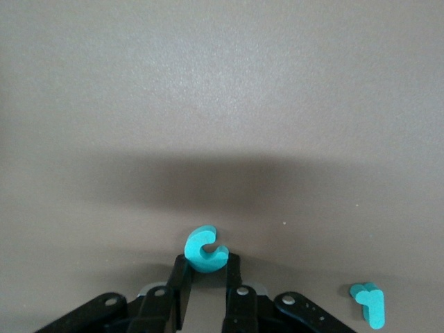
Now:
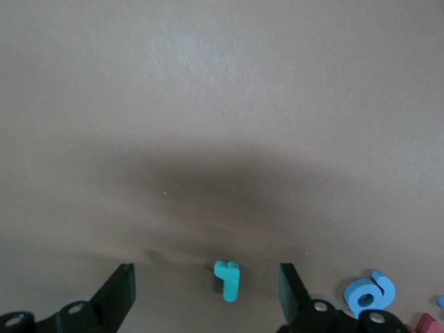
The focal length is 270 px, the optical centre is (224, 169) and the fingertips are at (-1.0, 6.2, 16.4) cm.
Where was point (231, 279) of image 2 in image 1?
[374, 302]
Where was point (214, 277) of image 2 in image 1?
[354, 303]
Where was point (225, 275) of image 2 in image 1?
[366, 299]
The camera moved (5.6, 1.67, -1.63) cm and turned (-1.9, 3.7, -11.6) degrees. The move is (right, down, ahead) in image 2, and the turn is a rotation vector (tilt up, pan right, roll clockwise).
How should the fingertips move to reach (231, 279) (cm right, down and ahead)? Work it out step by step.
Same point in image 1: (374, 302)
Lens distortion: small
Corrected for the turn = (374, 302) rotated by (1.9, -3.7, 11.6) degrees = (323, 312)
Disparity in x = 323 − 231 = 92 px
Pixels from centre = 323 − 224 = 99 px
Depth = (focal length × move right − pixels from centre × move ahead) / disparity = (270 × 5.6 − 99 × (-1.63)) / 92 = (1512 − (-161.37)) / 92 = 1673.37 / 92 = 18.2 cm
Right of the camera = (x − centre x) × depth / focal length = (231 − 224) × 18.2 / 270 = 0.5 cm
Down from the camera = (y − centre y) × depth / focal length = (279 − 169) × 18.2 / 270 = 7.4 cm
From the fingertips = (right, down, depth) − fingertips = (0.5, 7.4, 18.2) − (-1.0, 6.2, 16.4) = (1.5, 1.2, 1.8) cm
Is that point where the fingertips would close? no
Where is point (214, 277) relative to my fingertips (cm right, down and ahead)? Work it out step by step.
Same point in image 1: (354, 303)
Lens distortion: small
Corrected for the turn = (354, 303) rotated by (1.9, -3.7, 11.6) degrees = (304, 309)
Disparity in x = 304 − 214 = 90 px
Pixels from centre = 304 − 224 = 80 px
Depth = (focal length × move right − pixels from centre × move ahead) / disparity = (270 × 5.6 − 80 × (-1.63)) / 90 = (1512 − (-130.4)) / 90 = 1642.4 / 90 = 18.2 cm
Right of the camera = (x − centre x) × depth / focal length = (214 − 224) × 18.2 / 270 = -0.7 cm
Down from the camera = (y − centre y) × depth / focal length = (277 − 169) × 18.2 / 270 = 7.3 cm
From the fingertips = (right, down, depth) − fingertips = (-0.7, 7.3, 18.2) − (-1.0, 6.2, 16.4) = (0.3, 1.1, 1.8) cm
Is that point where the fingertips would close? no
